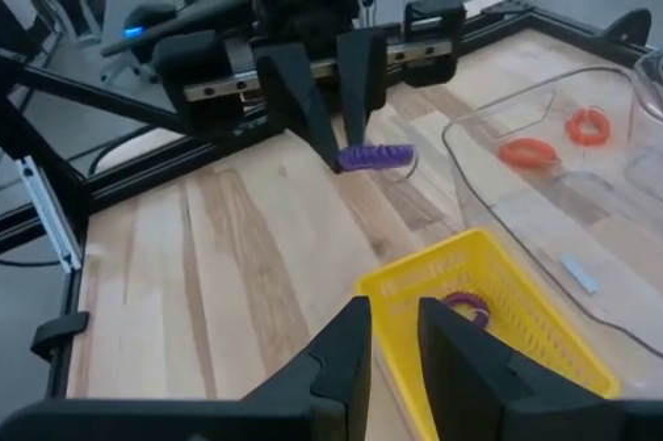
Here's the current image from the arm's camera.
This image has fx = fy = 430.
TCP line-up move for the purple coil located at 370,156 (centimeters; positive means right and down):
-0.3, -2.2
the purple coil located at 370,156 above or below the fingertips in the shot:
above
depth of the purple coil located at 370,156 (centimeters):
20.2
